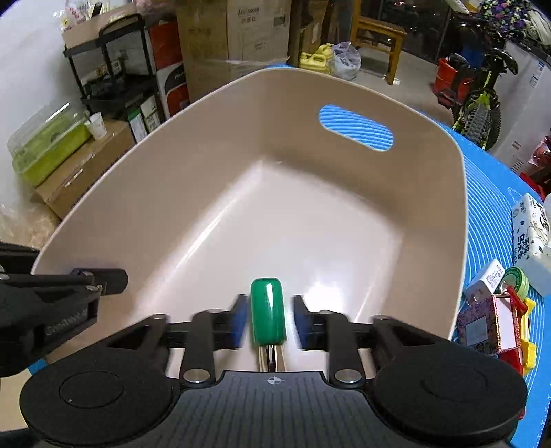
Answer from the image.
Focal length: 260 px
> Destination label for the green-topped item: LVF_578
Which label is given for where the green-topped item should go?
LVF_578
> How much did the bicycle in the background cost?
Can't tell from the photo
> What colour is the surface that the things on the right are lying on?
Blue
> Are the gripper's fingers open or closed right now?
Open
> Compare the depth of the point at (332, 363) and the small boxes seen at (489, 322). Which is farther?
small boxes seen at (489, 322)
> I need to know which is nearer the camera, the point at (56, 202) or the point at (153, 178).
point at (153, 178)
